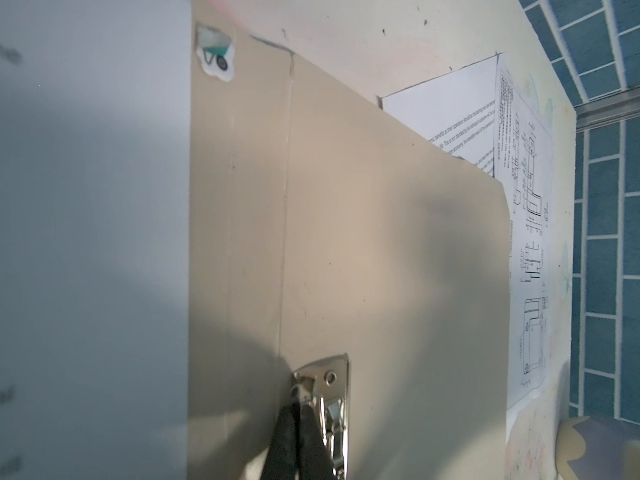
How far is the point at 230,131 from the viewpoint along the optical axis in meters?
0.08

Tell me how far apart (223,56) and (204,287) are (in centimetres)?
6.6

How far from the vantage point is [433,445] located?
15.7cm

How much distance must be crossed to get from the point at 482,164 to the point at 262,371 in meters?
0.22

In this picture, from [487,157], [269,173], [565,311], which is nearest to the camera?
[269,173]

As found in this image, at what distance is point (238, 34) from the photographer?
88 mm

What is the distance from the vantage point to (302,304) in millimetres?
98

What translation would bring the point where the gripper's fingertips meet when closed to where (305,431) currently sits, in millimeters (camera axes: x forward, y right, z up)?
(-15, 5, 5)

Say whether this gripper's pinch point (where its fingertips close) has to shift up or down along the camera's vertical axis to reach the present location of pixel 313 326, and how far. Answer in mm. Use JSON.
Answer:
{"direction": "up", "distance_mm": 26}

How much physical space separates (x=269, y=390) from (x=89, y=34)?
10.4cm

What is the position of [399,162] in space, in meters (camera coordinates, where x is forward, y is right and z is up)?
(0.143, 0.039, 0.036)

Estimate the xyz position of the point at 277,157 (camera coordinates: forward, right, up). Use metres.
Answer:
(0.094, -0.015, 0.026)

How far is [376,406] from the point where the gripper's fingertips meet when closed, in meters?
0.05

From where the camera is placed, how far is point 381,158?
133mm

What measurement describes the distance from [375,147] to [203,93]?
78 millimetres

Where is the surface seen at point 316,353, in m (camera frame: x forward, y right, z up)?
(0.102, -0.002, -0.041)

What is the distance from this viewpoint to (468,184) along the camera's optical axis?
201mm

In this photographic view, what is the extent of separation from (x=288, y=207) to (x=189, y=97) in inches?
1.67

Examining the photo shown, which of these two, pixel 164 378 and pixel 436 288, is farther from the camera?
pixel 436 288

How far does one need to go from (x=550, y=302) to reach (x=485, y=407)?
0.775 feet

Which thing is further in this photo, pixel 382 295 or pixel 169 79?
pixel 382 295

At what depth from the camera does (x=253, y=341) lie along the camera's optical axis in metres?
0.09

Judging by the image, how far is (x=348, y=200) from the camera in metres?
0.12

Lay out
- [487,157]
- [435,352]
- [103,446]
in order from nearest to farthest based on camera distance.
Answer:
[103,446] → [435,352] → [487,157]

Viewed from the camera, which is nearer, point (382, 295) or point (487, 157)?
point (382, 295)

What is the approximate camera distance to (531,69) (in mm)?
319

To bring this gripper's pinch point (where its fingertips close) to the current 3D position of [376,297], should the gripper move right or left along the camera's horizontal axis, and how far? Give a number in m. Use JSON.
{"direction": "right", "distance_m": 0.035}
